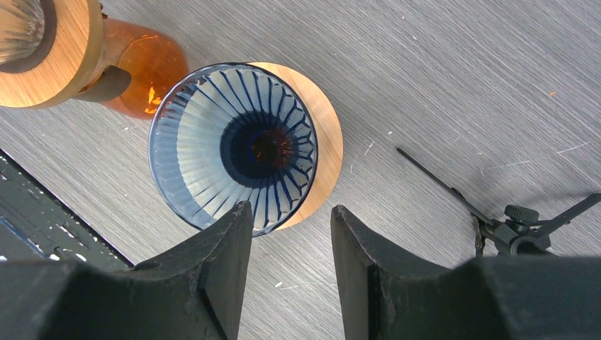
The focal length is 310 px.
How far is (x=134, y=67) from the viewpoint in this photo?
0.804 ft

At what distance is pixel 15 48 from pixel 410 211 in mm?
323

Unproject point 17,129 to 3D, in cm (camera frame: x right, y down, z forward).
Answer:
(-31.3, -5.0, 34.0)

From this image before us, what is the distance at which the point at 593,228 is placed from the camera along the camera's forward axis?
0.29 metres

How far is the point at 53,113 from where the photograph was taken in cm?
33.4

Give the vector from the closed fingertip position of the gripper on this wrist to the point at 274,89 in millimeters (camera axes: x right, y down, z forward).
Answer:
(-9, -65, 23)

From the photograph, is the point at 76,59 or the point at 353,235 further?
the point at 76,59

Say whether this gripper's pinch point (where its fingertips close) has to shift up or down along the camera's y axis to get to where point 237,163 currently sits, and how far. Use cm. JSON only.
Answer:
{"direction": "up", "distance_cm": 2.6}

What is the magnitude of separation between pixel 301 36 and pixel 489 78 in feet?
0.60

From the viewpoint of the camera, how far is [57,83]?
0.18m

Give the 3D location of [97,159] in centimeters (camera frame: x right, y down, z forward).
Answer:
(-21.9, -1.6, 33.4)

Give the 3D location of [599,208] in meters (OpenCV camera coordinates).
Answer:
(0.285, 0.033, 0.286)

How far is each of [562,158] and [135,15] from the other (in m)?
0.44

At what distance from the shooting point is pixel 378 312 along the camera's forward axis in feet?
0.21

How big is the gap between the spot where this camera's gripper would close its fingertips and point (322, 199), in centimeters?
7.0

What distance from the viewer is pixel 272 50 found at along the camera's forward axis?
0.30 metres

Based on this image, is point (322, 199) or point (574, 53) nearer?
point (322, 199)

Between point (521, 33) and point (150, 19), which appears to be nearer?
point (521, 33)

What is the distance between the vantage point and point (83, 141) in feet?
1.09

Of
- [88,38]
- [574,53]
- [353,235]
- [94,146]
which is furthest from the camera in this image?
[94,146]

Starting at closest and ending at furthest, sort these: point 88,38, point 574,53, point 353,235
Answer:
point 353,235 < point 88,38 < point 574,53

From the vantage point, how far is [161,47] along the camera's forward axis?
0.29 meters

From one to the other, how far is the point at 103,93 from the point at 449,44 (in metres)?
0.30

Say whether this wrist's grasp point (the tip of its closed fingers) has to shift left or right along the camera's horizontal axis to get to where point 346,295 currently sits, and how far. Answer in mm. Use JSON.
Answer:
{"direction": "right", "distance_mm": 20}

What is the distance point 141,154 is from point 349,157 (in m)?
0.22

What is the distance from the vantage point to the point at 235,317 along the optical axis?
0.11 m

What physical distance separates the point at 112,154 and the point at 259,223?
0.770 ft
